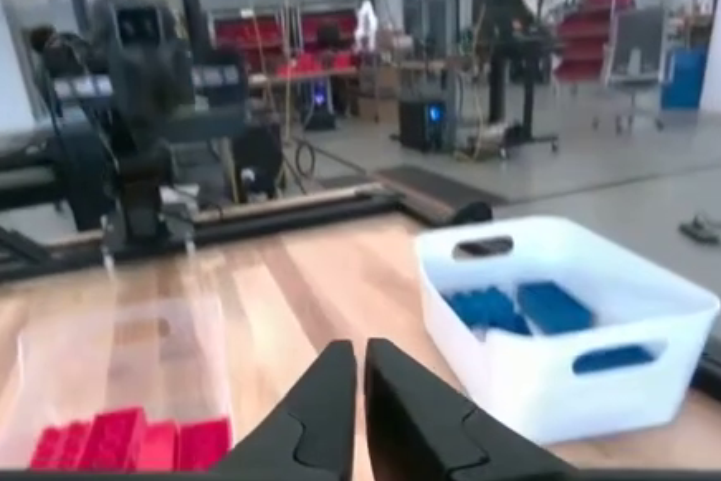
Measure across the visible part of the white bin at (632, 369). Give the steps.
Physical span ~ 21.0 cm
Edge pixels: (418, 261), (683, 397)
Apparent span = sqrt((683 - 418)**2 + (397 - 261)**2) = 298 px
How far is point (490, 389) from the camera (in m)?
0.335
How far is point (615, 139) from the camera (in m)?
5.031
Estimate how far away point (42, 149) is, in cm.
112.8
